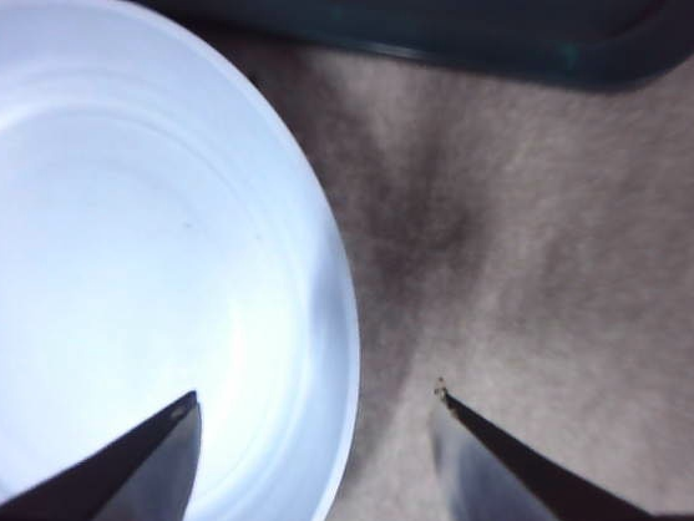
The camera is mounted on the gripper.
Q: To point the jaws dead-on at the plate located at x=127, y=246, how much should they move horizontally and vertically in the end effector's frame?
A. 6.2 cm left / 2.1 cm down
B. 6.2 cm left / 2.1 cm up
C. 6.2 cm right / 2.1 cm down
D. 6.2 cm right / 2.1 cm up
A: B.
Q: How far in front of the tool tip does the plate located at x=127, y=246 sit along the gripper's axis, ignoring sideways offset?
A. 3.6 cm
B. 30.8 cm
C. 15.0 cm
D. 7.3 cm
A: D.
